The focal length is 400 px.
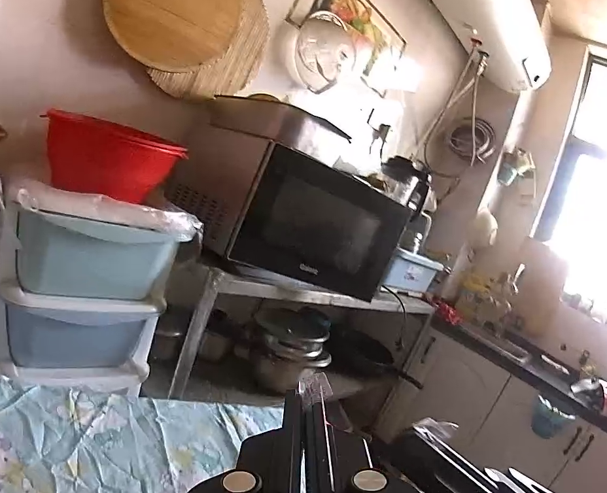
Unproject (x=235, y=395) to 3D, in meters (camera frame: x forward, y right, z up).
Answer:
(1.023, -0.183, -0.399)

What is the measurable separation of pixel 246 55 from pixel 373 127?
26.79 inches

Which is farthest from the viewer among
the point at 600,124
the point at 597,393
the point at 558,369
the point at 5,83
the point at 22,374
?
the point at 600,124

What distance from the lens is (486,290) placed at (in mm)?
1934

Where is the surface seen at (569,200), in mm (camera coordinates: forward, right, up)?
(1958, 1524, 323)

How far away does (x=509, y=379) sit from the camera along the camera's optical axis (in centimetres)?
140.7

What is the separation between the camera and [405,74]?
1571 mm

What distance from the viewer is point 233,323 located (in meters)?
1.224

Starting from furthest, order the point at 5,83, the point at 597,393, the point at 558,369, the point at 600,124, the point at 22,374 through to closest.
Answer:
the point at 600,124 > the point at 558,369 > the point at 597,393 > the point at 5,83 > the point at 22,374

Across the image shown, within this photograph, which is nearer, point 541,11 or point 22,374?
point 22,374

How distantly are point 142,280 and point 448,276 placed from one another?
1.556 meters

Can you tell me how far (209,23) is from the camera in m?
0.892

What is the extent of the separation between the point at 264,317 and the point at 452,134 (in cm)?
134.1

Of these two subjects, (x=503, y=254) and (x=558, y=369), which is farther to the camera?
(x=503, y=254)

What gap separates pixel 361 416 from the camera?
1650 mm

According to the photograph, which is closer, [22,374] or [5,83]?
[22,374]

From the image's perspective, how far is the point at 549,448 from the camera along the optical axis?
122.8 cm

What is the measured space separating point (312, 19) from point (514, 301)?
1541 millimetres

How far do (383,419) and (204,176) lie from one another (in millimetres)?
1367

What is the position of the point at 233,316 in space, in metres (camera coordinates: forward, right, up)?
(1.253, -0.223, -0.218)

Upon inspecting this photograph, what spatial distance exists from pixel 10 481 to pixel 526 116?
248.9cm

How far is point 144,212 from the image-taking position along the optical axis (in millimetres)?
635

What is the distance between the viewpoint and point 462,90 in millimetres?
1630
